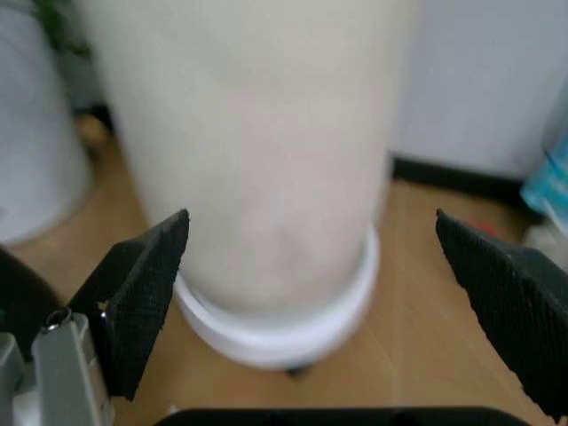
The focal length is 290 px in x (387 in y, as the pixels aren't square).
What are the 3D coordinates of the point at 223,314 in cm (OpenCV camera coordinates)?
(-8.7, 11.0, 43.1)

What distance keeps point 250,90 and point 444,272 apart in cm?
57.7

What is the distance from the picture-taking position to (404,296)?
0.596 meters

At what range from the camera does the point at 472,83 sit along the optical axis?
0.635 metres

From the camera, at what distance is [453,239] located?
0.108 meters

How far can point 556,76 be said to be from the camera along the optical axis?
0.577m

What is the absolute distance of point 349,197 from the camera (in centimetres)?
30.2

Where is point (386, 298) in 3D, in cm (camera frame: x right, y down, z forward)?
(21.9, 12.8, 59.5)

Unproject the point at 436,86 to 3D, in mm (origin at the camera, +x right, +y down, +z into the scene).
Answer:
(362, -228, 663)

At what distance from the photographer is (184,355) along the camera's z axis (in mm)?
532

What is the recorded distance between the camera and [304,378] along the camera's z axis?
49.8 cm

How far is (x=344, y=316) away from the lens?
1.391ft

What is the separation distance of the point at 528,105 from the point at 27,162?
1.121 meters

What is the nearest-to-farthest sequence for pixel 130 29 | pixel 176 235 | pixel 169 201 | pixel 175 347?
pixel 176 235, pixel 130 29, pixel 169 201, pixel 175 347

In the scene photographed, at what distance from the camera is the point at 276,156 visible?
0.860ft

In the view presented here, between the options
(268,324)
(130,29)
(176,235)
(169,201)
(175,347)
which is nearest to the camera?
(176,235)

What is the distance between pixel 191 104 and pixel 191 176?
0.060 metres

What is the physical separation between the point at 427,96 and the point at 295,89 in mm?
573

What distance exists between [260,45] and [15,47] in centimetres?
65.2

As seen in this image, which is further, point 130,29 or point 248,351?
point 248,351

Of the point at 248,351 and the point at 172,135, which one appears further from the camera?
the point at 248,351

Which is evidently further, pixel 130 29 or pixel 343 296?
pixel 343 296

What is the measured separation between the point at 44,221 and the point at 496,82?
3.595ft
